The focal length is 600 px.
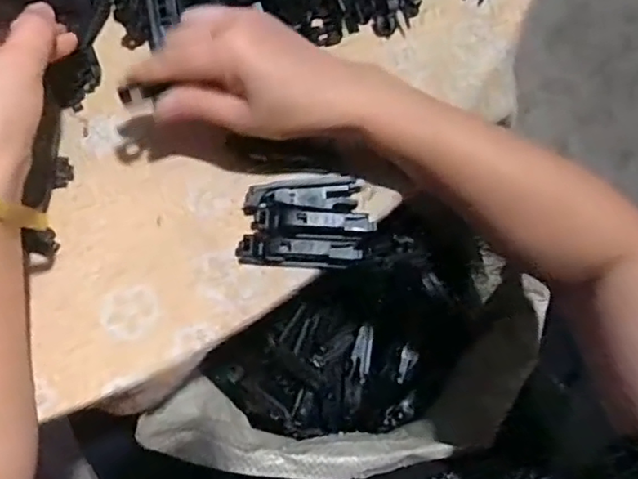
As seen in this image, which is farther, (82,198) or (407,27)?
(407,27)

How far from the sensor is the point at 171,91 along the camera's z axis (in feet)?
1.113

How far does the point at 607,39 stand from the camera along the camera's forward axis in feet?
4.584

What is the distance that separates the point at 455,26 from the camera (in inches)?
17.21

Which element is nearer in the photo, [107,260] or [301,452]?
[107,260]

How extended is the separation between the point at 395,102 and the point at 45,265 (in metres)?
0.237

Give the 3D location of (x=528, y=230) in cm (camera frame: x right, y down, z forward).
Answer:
(12.8, -0.5, 37.4)

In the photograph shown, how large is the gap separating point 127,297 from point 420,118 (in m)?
0.209

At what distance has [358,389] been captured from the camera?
0.626 metres

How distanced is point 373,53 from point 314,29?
0.044 metres

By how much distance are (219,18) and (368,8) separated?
0.130 m

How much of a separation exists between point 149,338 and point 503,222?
229 mm

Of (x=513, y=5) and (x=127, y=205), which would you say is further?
(x=513, y=5)

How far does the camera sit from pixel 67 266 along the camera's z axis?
1.225ft

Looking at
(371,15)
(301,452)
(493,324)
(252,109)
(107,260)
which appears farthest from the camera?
(493,324)

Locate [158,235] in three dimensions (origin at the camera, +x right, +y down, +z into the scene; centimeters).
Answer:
(-10.3, -0.3, 38.2)

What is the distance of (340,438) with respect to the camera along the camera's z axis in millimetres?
531

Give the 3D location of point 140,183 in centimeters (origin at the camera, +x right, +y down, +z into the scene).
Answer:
(-11.7, -3.6, 39.1)

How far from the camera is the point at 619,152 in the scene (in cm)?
162.2

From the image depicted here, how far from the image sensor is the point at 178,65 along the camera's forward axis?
333 mm

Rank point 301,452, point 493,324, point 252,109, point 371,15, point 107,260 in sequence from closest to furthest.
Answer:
point 252,109
point 107,260
point 371,15
point 301,452
point 493,324

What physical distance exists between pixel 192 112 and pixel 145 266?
10.1 centimetres

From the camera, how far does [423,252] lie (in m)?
0.698
